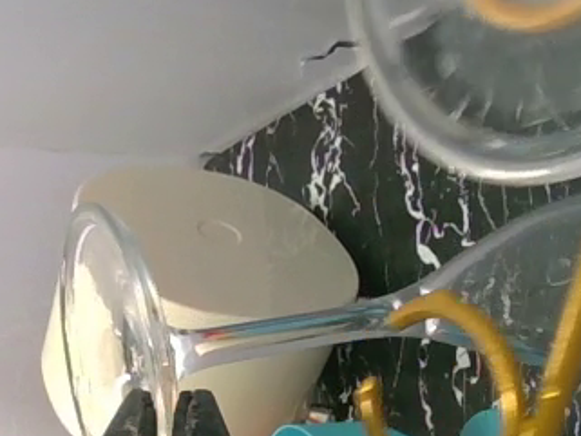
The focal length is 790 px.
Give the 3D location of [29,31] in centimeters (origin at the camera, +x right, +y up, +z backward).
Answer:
(-21.2, 15.0, -63.6)

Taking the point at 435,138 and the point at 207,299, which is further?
the point at 207,299

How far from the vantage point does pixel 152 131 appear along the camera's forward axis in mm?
894

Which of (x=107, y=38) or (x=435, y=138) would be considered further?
(x=107, y=38)

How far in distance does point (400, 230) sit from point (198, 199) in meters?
0.174

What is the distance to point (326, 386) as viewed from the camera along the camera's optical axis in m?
0.727

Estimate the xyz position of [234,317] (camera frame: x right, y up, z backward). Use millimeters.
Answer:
(-41, -71, -553)

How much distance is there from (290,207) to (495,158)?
62.8 cm

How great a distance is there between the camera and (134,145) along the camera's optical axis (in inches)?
37.32

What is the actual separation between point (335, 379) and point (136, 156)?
1.366 feet

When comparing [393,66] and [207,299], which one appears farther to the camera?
[207,299]

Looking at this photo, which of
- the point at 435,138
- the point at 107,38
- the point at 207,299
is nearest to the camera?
the point at 435,138

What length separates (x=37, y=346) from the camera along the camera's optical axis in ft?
2.852

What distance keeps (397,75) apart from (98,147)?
853 millimetres

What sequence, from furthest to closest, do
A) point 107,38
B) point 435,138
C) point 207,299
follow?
1. point 107,38
2. point 207,299
3. point 435,138

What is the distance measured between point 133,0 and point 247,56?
141 mm

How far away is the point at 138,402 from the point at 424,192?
53.0 centimetres

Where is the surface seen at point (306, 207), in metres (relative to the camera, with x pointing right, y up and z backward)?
(0.014, 0.009, -0.782)

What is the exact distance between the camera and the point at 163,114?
845mm

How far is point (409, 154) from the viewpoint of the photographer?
65.6 centimetres

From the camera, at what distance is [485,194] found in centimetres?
58.2

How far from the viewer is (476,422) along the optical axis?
0.571m

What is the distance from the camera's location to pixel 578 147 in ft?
0.324
